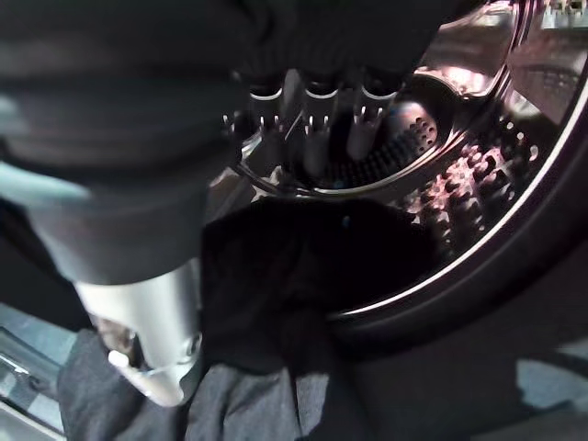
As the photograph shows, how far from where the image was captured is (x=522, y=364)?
0.13 m

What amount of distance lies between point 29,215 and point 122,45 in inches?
1.43

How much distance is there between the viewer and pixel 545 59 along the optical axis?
6.48 inches

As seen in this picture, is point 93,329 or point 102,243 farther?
point 93,329

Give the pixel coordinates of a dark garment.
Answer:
(303, 277)

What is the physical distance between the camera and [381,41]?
73 millimetres

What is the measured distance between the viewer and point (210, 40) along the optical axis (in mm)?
50

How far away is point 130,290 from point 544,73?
237 mm

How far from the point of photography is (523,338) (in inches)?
5.13

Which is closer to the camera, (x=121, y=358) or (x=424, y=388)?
(x=121, y=358)

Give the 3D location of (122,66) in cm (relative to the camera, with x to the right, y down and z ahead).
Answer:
(-2.3, -2.5, 4.3)

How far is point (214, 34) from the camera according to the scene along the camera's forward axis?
0.05 metres

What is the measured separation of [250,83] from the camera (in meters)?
0.12

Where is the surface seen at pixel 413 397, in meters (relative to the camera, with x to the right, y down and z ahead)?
(0.065, 0.079, 0.142)

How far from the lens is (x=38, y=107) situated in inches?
1.67

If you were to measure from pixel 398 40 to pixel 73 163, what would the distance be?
0.254 feet

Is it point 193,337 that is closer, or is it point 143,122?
point 143,122

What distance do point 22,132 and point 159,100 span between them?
0.02 metres
